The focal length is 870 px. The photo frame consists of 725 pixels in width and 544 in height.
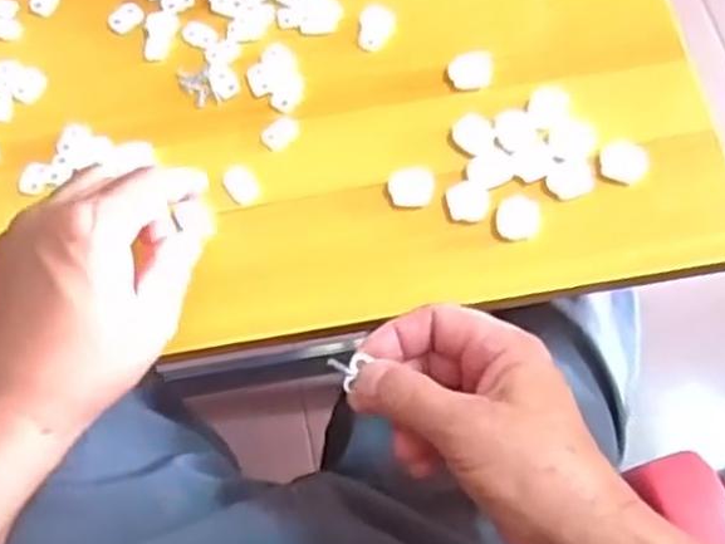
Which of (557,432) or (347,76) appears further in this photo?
(347,76)

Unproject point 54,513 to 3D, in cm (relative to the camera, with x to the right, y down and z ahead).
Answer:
(-16.1, 12.6, 44.4)

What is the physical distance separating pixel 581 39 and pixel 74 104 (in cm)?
28.8

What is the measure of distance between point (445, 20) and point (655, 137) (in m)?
0.137

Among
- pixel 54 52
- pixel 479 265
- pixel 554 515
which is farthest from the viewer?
pixel 54 52

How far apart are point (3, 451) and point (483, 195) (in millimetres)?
263

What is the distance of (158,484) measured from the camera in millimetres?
473

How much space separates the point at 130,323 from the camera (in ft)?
1.192

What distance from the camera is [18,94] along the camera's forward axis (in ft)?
1.615

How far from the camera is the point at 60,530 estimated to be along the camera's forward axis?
0.434 metres

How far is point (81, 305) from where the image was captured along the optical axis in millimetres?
347

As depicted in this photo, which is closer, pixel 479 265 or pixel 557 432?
pixel 557 432

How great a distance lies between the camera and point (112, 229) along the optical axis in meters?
0.358

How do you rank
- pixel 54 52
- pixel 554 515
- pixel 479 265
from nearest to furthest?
pixel 554 515, pixel 479 265, pixel 54 52

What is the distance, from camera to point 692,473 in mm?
414

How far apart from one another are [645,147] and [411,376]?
191 millimetres

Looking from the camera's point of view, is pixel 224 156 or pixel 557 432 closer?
pixel 557 432

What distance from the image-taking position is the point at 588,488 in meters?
0.336

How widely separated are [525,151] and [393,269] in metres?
0.093

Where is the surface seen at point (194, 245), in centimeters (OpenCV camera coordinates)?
(-7.9, -1.2, 40.8)

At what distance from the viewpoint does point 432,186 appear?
458 mm

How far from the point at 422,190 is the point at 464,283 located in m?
0.053

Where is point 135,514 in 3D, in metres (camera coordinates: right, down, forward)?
(-0.120, 0.128, 0.449)
